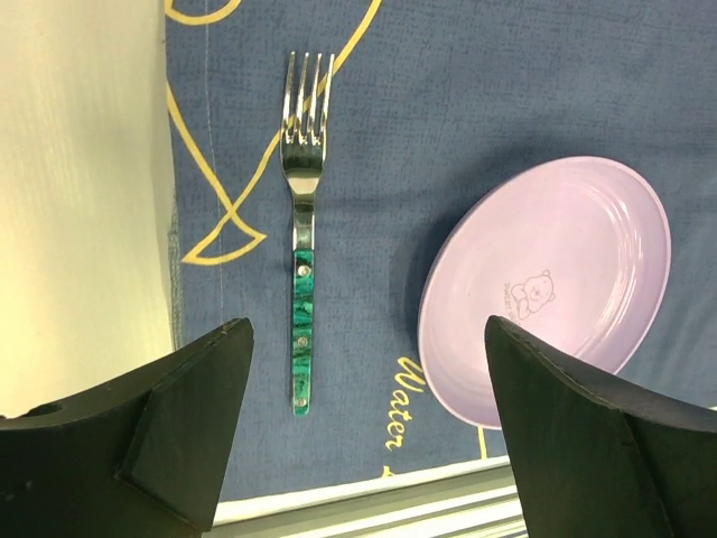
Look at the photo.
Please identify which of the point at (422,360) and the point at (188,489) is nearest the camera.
The point at (188,489).
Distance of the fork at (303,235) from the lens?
About 24.4 centimetres.
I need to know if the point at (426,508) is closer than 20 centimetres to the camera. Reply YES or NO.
NO.
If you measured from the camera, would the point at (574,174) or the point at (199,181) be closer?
The point at (199,181).
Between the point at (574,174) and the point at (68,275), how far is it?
About 29.2 centimetres.
